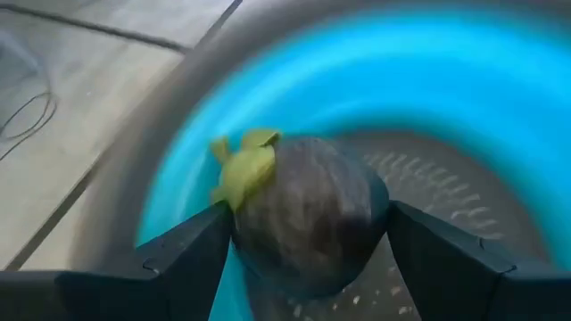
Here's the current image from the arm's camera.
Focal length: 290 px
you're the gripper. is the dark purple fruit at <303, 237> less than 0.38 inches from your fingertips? no
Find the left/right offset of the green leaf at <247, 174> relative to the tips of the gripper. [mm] 24 millimeters left
